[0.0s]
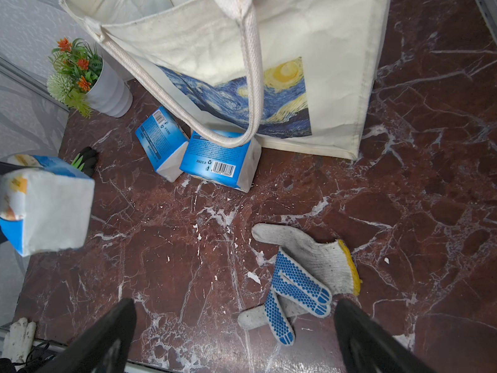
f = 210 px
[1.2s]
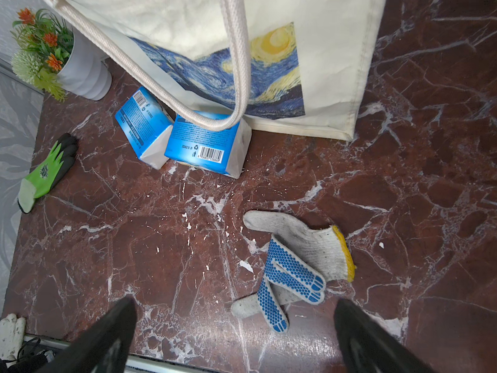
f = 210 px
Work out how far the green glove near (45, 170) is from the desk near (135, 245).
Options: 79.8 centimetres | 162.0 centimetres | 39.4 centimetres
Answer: 39.4 centimetres
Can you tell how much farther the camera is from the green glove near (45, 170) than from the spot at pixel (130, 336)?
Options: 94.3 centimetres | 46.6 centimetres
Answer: 46.6 centimetres
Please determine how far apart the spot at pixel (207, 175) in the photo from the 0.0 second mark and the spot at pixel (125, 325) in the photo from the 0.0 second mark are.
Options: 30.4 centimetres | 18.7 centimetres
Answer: 30.4 centimetres
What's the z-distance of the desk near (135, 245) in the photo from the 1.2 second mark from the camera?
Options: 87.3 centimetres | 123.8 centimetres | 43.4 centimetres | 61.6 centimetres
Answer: 43.4 centimetres
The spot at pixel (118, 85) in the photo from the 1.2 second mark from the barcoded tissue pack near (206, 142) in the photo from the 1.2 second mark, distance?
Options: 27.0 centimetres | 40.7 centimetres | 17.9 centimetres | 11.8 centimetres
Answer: 40.7 centimetres
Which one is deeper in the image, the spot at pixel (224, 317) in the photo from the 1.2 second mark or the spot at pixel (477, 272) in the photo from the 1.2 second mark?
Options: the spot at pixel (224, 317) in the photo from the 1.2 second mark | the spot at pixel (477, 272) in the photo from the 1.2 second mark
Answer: the spot at pixel (224, 317) in the photo from the 1.2 second mark
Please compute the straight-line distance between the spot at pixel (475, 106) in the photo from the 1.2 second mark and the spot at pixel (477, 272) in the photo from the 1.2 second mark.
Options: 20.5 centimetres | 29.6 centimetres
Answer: 20.5 centimetres
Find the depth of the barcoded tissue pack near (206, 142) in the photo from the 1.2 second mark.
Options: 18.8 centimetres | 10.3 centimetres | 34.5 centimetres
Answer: 34.5 centimetres
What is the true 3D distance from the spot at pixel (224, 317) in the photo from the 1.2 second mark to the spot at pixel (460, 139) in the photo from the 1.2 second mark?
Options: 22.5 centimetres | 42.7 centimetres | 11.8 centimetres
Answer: 42.7 centimetres
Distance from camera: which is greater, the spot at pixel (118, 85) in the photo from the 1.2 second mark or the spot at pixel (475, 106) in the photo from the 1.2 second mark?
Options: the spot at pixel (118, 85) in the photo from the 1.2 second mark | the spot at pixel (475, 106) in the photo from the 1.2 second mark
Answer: the spot at pixel (118, 85) in the photo from the 1.2 second mark
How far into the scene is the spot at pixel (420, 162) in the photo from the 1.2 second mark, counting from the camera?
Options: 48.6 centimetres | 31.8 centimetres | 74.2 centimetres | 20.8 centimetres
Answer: 31.8 centimetres
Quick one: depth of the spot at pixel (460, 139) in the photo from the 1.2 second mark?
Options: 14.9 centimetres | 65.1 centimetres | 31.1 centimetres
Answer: 31.1 centimetres
